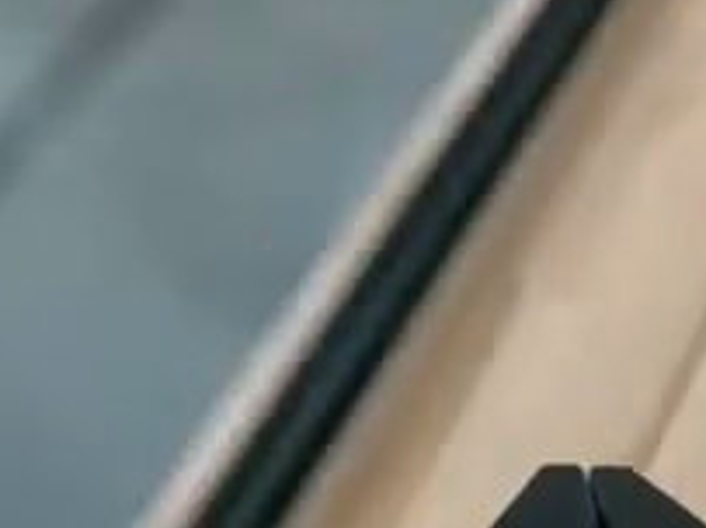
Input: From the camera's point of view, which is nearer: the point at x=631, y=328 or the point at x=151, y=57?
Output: the point at x=631, y=328
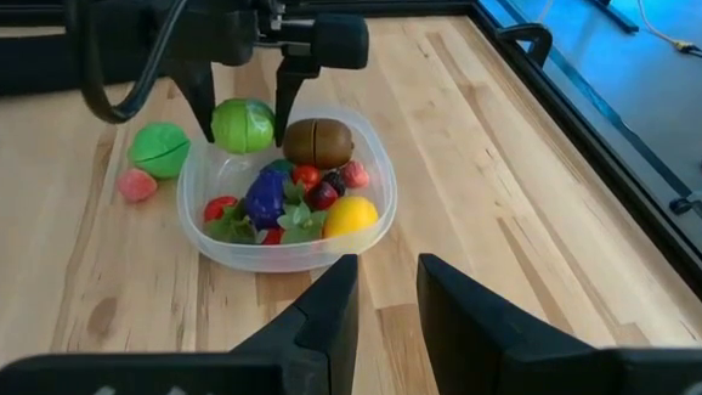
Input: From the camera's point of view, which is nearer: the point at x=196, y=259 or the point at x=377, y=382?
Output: the point at x=377, y=382
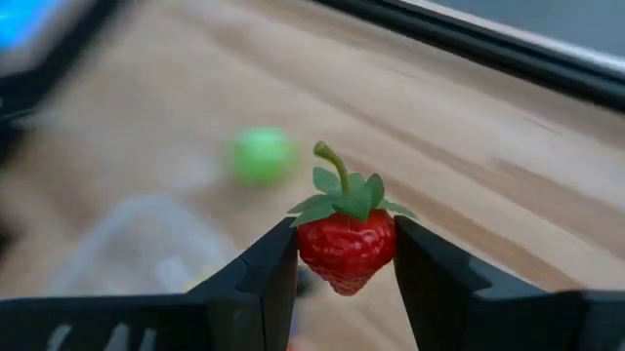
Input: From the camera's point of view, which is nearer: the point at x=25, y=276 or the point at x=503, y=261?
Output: the point at x=503, y=261
